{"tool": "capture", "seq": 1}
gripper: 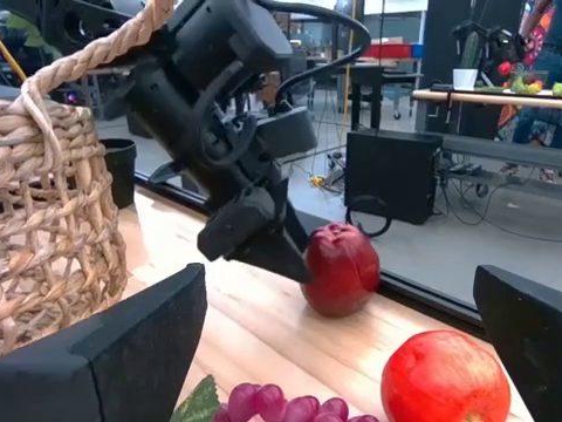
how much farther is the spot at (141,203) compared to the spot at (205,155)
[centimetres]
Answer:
37
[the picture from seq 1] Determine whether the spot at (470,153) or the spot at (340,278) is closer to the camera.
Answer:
spot at (340,278)
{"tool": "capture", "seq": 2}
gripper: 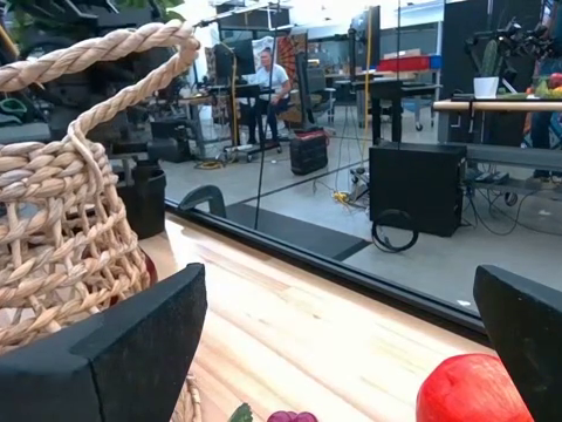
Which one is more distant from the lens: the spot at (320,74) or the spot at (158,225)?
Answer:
spot at (320,74)
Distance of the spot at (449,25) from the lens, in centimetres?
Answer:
313
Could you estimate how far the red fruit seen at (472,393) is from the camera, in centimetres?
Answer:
21
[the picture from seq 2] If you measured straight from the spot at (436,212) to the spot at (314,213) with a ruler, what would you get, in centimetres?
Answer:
99
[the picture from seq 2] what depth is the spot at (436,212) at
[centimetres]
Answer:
263
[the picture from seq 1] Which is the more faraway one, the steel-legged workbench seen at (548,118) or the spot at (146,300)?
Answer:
steel-legged workbench seen at (548,118)
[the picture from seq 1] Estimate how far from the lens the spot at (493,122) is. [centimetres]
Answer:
267
